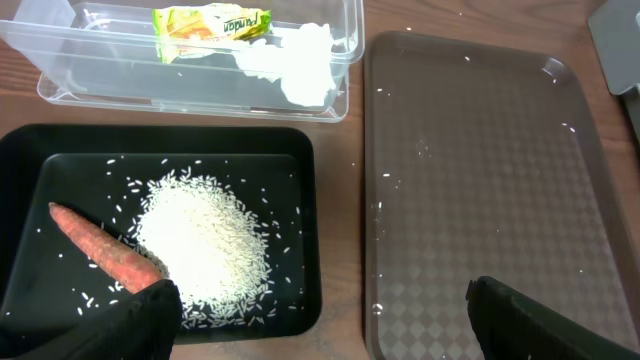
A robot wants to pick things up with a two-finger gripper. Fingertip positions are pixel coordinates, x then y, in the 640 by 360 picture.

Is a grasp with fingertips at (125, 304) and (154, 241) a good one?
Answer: Yes

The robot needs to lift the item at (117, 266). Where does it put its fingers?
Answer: [[81, 268], [119, 224]]

